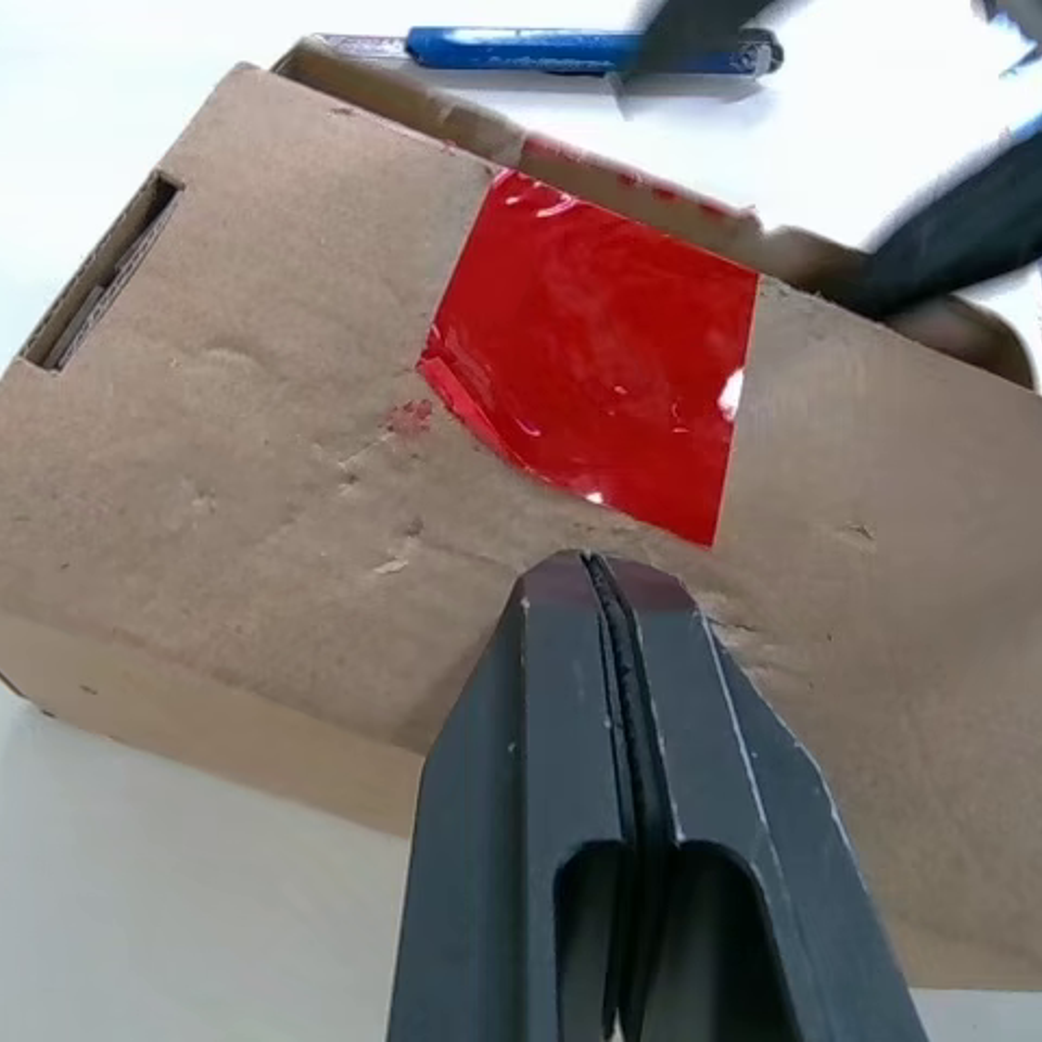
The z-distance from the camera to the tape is 12 centimetres.
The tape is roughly 4 centimetres across.
